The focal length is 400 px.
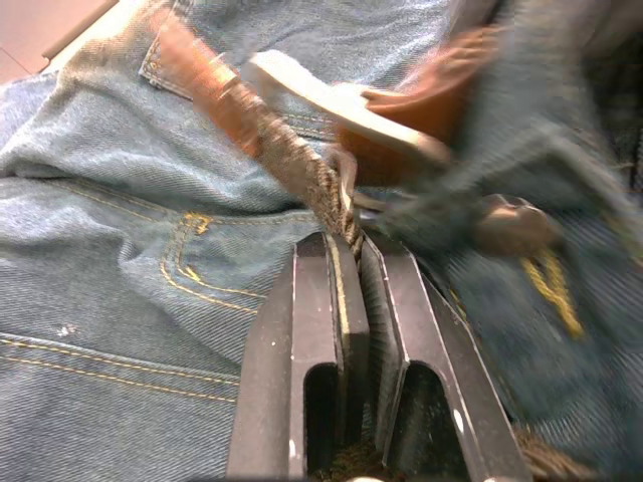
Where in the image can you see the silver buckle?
(342, 100)

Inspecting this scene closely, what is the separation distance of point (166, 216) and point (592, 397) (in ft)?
0.484

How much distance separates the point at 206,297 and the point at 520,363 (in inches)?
3.44

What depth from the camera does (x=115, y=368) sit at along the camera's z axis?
0.448 ft

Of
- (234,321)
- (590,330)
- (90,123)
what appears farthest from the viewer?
(90,123)

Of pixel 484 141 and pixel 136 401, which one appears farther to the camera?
pixel 136 401

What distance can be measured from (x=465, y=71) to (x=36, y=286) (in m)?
0.169

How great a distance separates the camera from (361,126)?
8.0cm

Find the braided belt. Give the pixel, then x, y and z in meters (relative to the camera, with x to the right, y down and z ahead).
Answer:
(302, 171), at (-0.004, -0.015, 0.085)

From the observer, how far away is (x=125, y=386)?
132 mm

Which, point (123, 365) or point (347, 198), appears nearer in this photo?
point (347, 198)

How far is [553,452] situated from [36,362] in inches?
6.30

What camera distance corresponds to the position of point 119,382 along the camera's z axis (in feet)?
0.439

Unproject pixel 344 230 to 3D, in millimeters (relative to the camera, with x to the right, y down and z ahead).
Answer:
(5, -2, 85)

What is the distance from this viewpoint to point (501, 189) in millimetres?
79

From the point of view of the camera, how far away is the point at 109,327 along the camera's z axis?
0.475 feet

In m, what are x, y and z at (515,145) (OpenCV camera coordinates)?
(0.037, -0.018, 0.075)

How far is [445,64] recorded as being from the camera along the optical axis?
3.14 inches

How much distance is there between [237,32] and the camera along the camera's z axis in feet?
0.689
